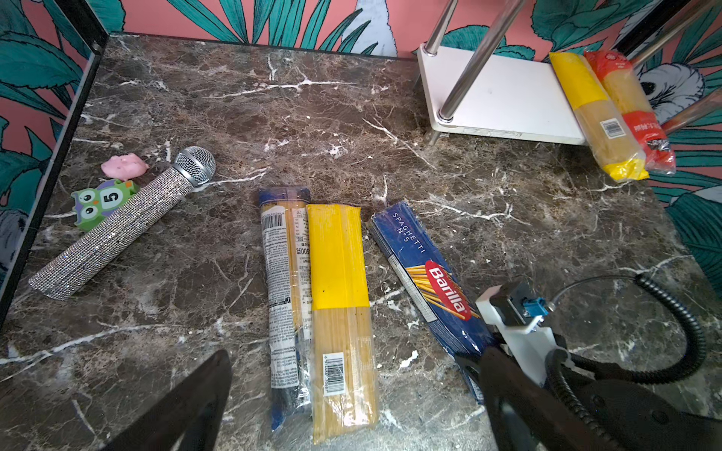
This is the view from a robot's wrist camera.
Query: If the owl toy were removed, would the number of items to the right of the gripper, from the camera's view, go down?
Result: no
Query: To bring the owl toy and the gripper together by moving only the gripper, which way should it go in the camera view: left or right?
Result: left
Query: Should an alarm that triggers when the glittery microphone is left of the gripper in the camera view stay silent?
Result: no
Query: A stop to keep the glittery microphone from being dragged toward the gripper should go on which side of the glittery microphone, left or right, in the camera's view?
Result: right
